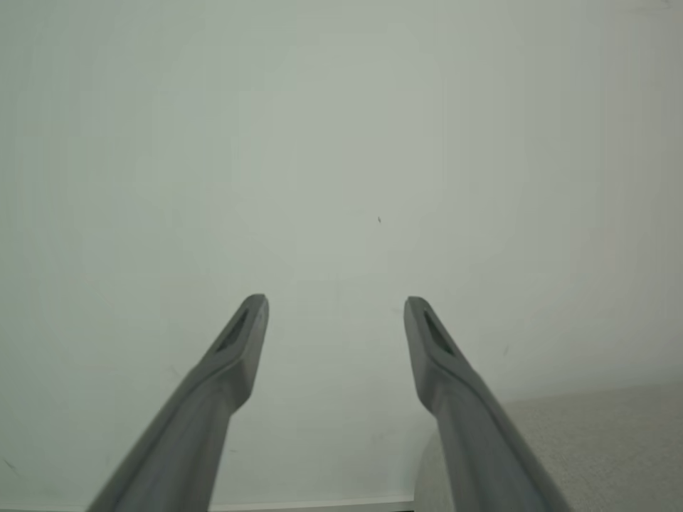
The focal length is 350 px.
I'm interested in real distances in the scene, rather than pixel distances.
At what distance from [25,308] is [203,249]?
1.295 ft

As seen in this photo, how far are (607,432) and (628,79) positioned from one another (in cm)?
47.8

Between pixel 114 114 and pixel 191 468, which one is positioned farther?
pixel 114 114

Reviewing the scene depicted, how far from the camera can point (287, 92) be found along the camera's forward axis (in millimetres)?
541

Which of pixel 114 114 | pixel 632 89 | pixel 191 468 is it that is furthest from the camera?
pixel 114 114

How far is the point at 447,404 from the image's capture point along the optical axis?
72mm

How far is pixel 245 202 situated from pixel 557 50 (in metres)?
0.509

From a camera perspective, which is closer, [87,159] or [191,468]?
[191,468]

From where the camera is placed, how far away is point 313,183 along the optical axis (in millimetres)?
558

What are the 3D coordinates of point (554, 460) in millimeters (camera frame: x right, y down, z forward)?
(209, 201, 317)

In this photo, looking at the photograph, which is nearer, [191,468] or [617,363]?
[191,468]

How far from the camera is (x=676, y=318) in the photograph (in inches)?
20.84

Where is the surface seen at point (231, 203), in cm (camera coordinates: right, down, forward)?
(-18.3, -8.6, 57.4)

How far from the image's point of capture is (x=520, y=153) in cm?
52.2

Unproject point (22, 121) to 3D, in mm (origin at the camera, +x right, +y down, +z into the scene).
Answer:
(-548, -233, 584)

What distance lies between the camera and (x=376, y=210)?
55.5 cm

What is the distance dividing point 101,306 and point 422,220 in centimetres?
59.5

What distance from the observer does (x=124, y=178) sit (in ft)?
1.917

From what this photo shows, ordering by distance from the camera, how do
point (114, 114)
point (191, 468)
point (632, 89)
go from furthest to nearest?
point (114, 114)
point (632, 89)
point (191, 468)

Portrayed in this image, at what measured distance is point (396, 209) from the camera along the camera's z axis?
55.2cm

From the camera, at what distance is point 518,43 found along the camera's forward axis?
0.500m

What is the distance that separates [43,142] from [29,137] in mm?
27

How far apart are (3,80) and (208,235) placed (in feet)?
1.437
